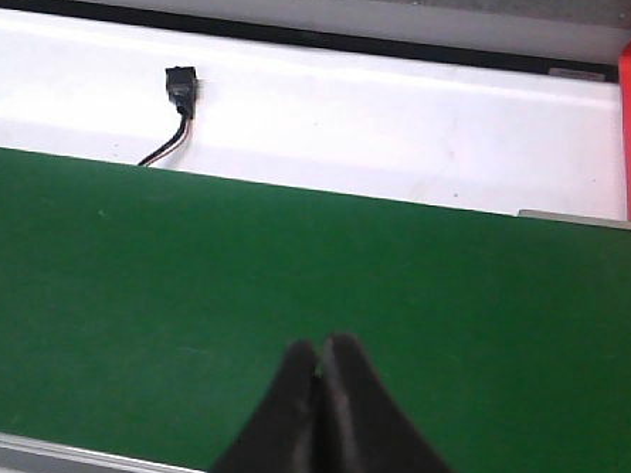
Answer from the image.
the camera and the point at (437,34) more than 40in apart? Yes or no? no
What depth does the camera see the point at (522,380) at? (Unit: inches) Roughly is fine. around 12in
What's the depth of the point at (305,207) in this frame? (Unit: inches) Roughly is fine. around 14in
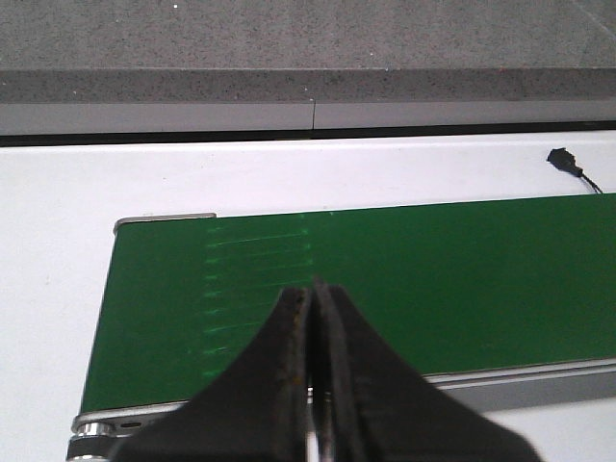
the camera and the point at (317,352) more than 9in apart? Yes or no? no
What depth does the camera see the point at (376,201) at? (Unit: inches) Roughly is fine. around 20in
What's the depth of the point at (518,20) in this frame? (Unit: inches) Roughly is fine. around 24in
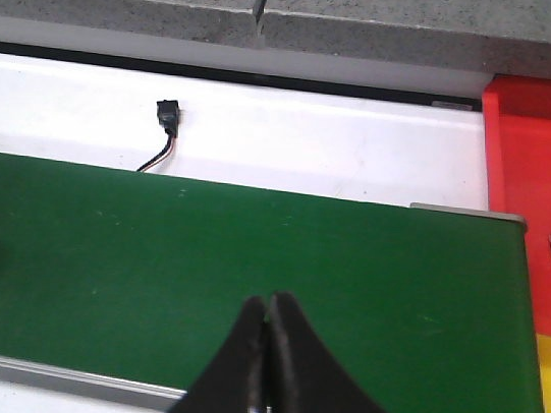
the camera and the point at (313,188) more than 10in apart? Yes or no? yes
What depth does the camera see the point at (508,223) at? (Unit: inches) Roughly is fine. around 14in
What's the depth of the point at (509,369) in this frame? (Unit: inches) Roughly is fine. around 12in
